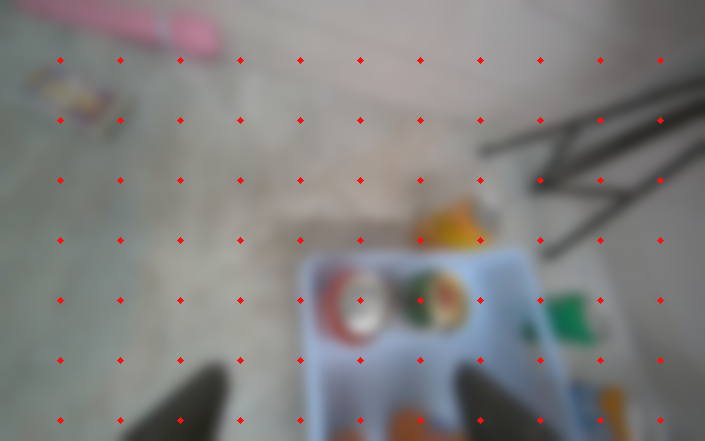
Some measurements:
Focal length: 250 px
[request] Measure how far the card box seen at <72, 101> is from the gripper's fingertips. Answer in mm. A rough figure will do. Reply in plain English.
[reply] 393 mm from the fingertips.
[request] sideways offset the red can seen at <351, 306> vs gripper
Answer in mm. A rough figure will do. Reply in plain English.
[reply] About 8 mm to the right, I think.
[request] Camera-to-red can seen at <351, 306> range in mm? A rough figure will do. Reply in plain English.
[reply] 214 mm, roughly.
